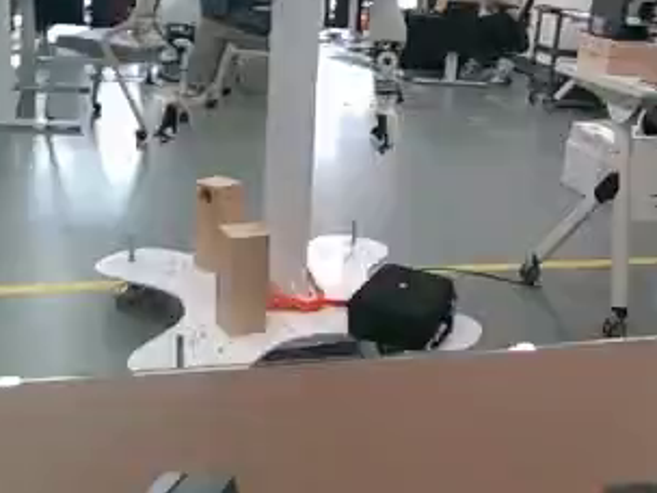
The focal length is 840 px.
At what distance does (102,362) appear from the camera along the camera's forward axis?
214.5cm

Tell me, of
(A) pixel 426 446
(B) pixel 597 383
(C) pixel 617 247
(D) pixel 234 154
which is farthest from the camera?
(D) pixel 234 154

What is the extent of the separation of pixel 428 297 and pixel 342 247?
25.33 inches

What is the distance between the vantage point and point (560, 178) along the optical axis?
13.540ft

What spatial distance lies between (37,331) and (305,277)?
0.686 m

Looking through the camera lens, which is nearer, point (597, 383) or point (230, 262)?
point (597, 383)

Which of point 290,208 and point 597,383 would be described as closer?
point 597,383

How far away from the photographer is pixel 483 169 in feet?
13.680

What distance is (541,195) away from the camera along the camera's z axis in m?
3.800

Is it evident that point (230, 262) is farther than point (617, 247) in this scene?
No

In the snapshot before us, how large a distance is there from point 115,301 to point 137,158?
1581 millimetres

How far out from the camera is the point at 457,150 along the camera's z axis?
4540 mm

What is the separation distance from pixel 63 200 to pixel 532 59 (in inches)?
162.59

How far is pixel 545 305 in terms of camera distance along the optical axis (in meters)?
2.587

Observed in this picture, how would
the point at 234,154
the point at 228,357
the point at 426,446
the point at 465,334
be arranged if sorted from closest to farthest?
the point at 426,446 → the point at 228,357 → the point at 465,334 → the point at 234,154

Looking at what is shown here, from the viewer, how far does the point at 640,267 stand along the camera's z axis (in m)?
2.975

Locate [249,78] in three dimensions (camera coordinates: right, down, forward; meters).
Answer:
(-0.515, -1.142, 5.850)

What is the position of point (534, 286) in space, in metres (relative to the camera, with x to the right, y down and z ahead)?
(0.691, 0.135, 2.741)

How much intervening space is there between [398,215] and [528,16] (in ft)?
12.285

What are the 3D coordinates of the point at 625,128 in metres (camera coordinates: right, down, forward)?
(0.850, -0.339, 2.295)

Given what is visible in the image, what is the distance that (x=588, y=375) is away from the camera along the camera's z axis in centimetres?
58.4

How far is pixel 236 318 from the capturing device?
79.14 inches

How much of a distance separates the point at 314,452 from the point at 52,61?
19.631ft
